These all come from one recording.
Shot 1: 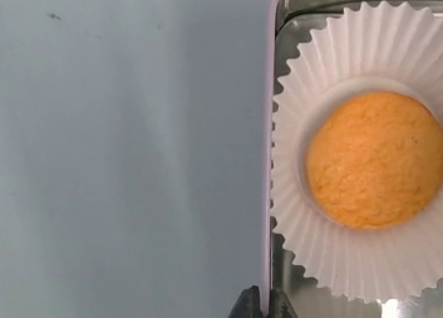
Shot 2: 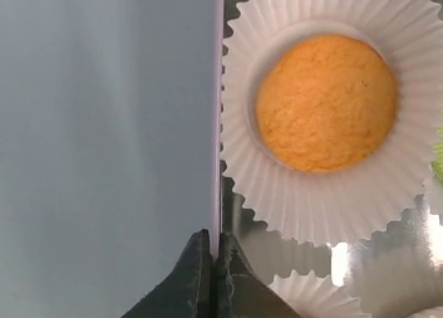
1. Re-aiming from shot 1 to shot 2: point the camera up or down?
down
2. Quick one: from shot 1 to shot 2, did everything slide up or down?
up
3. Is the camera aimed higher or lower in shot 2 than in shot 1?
lower
